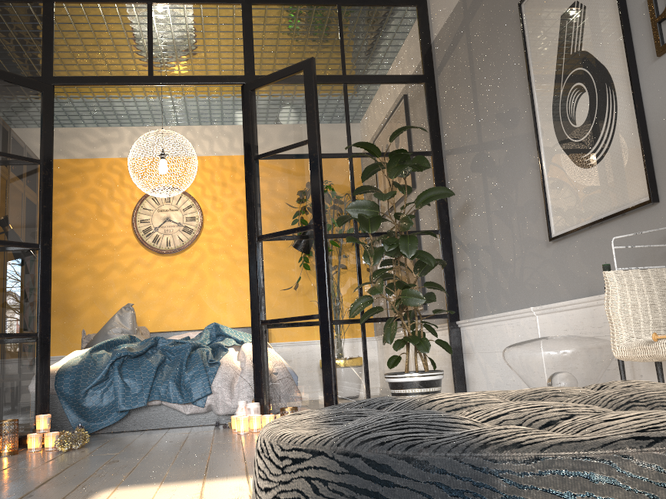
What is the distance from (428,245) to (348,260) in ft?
1.88

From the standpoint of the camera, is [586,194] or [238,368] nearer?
[586,194]

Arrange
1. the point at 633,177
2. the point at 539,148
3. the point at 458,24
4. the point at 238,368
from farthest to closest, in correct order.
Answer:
the point at 238,368
the point at 458,24
the point at 539,148
the point at 633,177

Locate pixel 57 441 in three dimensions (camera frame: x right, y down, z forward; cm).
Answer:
(-150, 104, 371)

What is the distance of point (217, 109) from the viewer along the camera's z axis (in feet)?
22.6

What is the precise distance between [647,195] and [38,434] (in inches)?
130

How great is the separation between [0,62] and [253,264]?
2178 mm

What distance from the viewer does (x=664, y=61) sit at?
2402mm

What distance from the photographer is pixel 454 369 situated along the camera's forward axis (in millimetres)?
4580

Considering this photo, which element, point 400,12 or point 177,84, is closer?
point 177,84

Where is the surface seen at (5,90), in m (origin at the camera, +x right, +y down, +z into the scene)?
(-2.06, -1.00, 4.21)

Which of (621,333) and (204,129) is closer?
(621,333)

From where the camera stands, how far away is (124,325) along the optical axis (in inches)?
236

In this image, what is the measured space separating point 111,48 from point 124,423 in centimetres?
258

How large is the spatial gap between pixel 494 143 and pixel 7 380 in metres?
3.16

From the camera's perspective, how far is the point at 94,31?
4601 mm

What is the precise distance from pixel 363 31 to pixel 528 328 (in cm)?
252

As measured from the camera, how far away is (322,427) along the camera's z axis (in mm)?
770

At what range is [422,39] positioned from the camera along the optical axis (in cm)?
495

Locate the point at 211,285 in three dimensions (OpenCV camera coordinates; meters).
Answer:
(-1.26, 0.37, 7.07)

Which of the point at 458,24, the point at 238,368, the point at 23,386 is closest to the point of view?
the point at 23,386

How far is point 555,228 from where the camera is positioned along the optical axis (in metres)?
3.21

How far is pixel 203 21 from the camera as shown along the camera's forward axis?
473 cm
